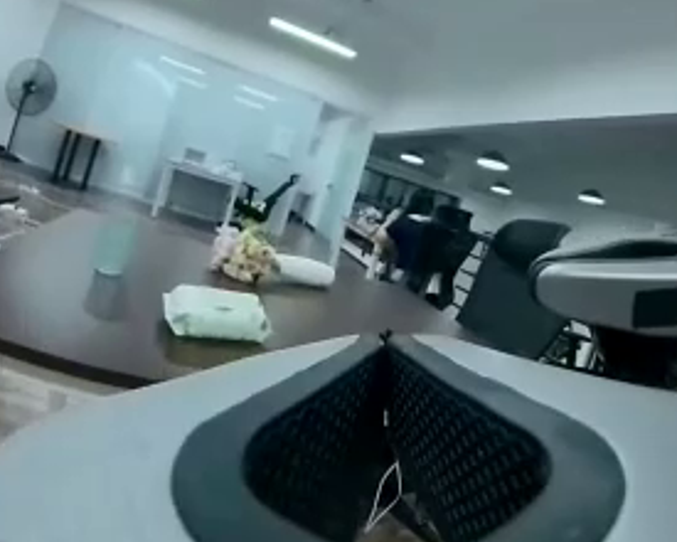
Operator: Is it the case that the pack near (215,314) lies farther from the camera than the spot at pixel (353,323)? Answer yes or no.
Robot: no
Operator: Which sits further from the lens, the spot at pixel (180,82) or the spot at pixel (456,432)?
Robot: spot at pixel (180,82)
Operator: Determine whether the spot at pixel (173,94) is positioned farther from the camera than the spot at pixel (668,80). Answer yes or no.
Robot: yes
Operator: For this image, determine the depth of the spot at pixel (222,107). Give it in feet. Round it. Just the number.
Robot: 17
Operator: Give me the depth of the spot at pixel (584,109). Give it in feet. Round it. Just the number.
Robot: 8
